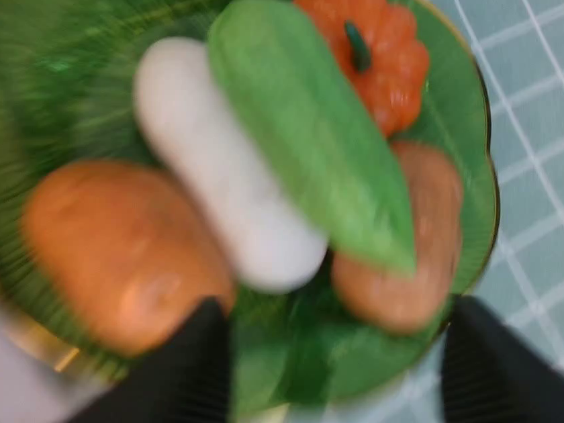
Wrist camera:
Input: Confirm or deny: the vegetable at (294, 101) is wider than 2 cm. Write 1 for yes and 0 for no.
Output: 1
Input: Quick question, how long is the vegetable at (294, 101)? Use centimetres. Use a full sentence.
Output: The maximum extent of the vegetable at (294, 101) is roughly 12.3 cm.
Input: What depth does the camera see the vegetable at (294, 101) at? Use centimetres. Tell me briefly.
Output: The vegetable at (294, 101) is at a depth of 22.8 cm.
